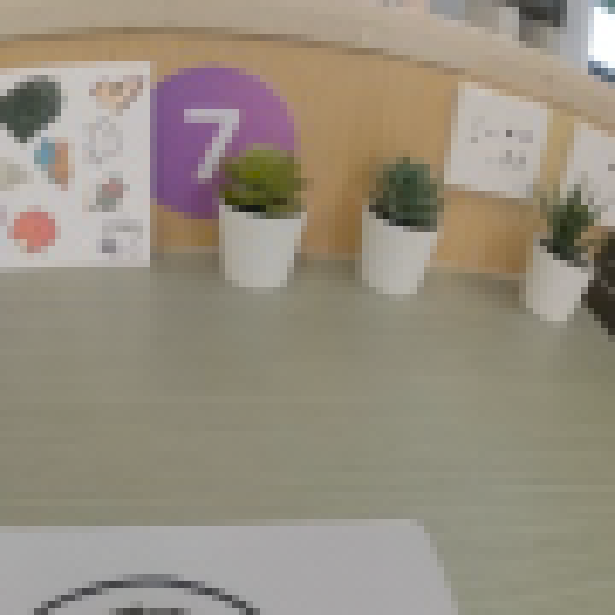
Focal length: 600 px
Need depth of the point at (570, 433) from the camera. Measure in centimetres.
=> 34.7
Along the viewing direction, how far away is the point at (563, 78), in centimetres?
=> 42.9
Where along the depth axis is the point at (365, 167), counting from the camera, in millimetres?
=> 441
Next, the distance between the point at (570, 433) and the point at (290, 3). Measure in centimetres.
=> 32.3
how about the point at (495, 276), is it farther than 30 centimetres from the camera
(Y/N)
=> Y
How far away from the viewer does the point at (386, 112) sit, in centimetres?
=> 42.3
